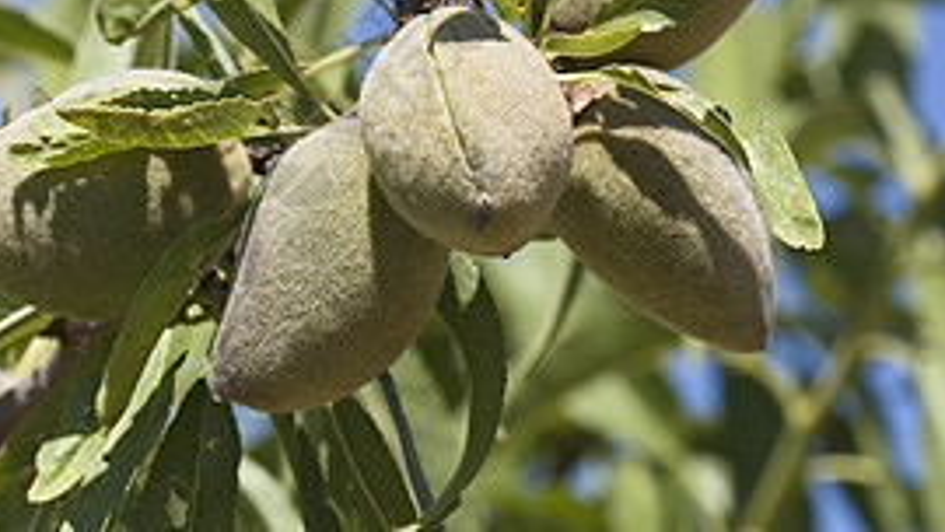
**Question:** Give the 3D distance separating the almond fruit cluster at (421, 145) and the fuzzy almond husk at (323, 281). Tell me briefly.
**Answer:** Roughly 2.0cm.

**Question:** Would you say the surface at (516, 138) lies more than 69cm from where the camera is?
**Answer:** no

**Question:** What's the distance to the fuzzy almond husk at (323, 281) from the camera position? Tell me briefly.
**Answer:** Close to 36.4cm.

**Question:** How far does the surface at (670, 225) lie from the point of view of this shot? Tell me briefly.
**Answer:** 37.0cm or so.

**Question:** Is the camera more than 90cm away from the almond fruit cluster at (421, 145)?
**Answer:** no

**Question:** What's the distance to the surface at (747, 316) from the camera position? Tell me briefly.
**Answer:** Roughly 37.4cm.

